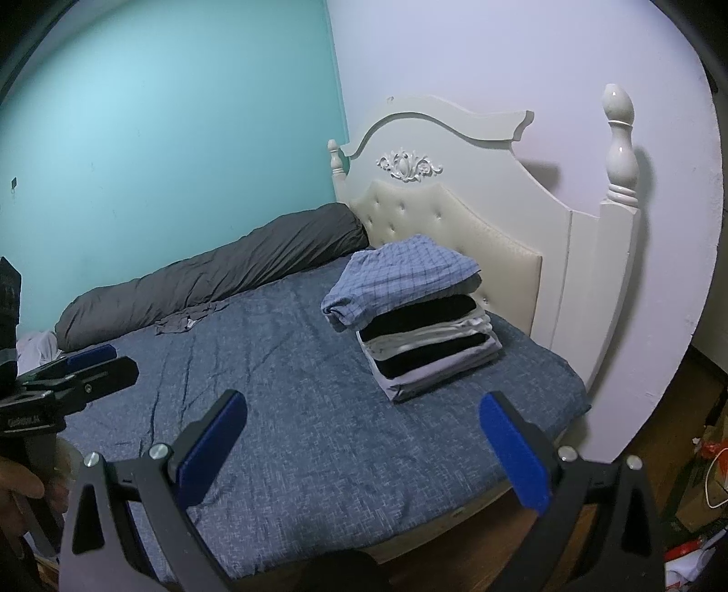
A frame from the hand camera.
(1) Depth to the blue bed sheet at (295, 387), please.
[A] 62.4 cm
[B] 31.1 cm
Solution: A
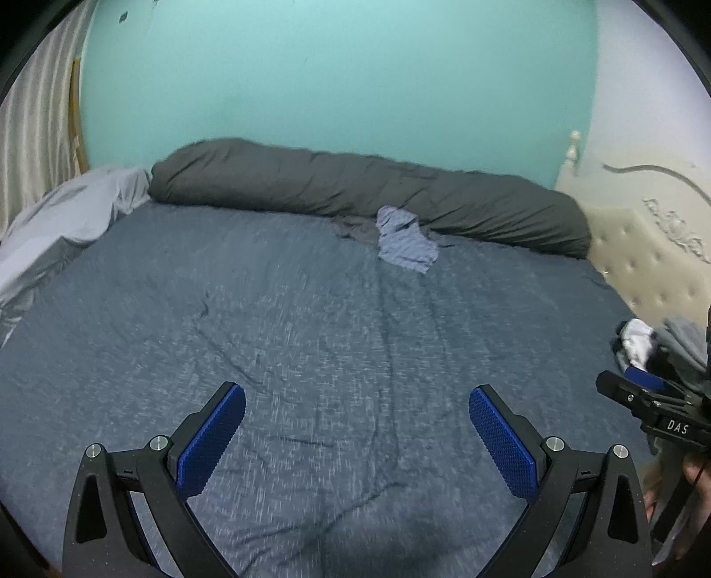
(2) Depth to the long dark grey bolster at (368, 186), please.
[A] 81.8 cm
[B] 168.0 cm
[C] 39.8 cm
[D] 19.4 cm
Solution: A
